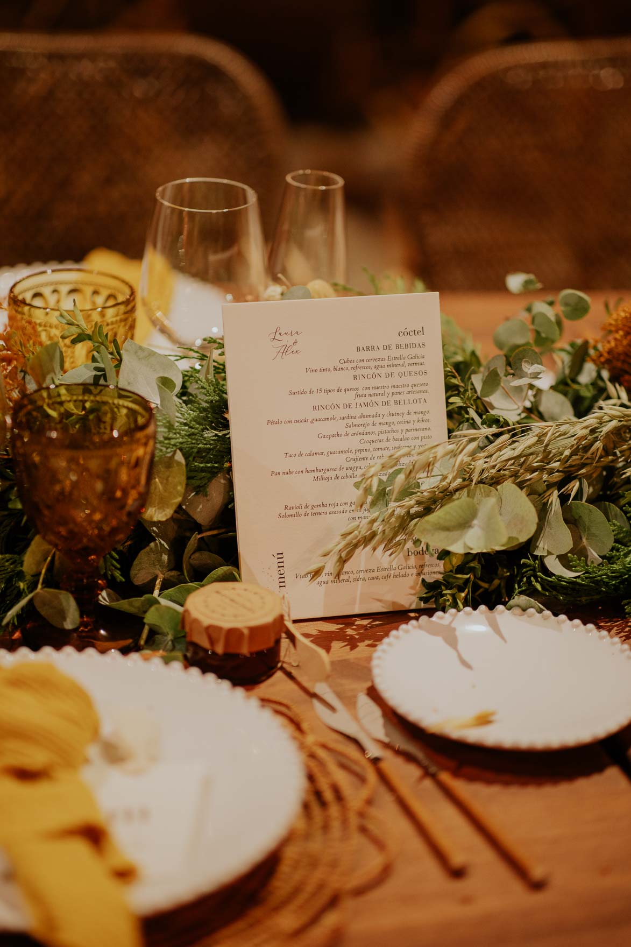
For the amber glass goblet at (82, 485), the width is 7.6 cm.
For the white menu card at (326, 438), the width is 14.1 cm.
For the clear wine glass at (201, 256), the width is 9.2 cm.
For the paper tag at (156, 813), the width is 5.3 cm.
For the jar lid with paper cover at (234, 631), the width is 6.2 cm.
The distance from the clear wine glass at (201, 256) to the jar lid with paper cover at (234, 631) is 32.9 cm.
